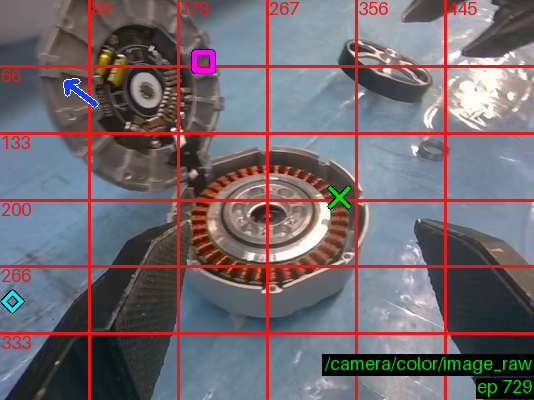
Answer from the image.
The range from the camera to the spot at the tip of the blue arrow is 12.0 cm.
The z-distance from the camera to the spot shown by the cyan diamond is 16.8 cm.
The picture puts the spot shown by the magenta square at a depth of 16.6 cm.
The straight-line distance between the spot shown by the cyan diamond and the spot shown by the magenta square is 15.8 cm.
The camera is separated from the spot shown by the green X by 16.7 cm.
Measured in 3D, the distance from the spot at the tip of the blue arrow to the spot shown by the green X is 12.8 cm.
